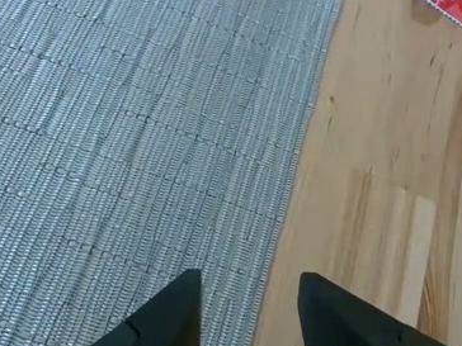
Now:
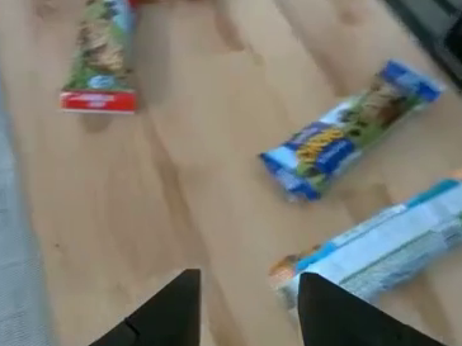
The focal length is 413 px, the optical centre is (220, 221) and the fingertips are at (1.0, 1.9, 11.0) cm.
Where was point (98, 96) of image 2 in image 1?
out of view
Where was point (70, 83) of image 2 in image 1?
out of view
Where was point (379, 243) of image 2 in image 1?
out of view
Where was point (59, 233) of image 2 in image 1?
[338, 89]
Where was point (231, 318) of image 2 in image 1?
[448, 279]
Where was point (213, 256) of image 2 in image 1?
out of view
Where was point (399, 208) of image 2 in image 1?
out of view
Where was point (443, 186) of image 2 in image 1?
out of view
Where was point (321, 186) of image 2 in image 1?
out of view
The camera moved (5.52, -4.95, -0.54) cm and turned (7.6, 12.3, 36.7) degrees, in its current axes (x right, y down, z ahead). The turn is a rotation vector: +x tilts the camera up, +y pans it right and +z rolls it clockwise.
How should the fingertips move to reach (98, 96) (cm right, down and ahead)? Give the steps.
Same point in image 1: out of view, so can't triangulate
Depth ≈ 23.8 cm
Right of the camera = (x − centre x) × depth ÷ focal length = (98 − 220) × 23.8 ÷ 413 = -7.0 cm
Down from the camera = (y − centre y) × depth ÷ focal length = (96 − 221) × 23.8 ÷ 413 = -7.2 cm
From the fingertips = (right, down, depth) − fingertips = (-7.0, -7.2, 23.8) − (1.0, 1.9, 11.0) = (-8.0, -9.1, 12.8) cm
Would closing now pinch that exact spot? no
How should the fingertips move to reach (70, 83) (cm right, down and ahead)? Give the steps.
Same point in image 1: out of view, so can't triangulate
Depth ≈ 24.0 cm
Right of the camera ≈ -8.8 cm
Down from the camera ≈ -8.2 cm
From the fingertips = (right, down, depth) − fingertips = (-8.8, -8.2, 24.0) − (1.0, 1.9, 11.0) = (-9.8, -10.1, 13.0) cm
Would closing now pinch that exact spot? no
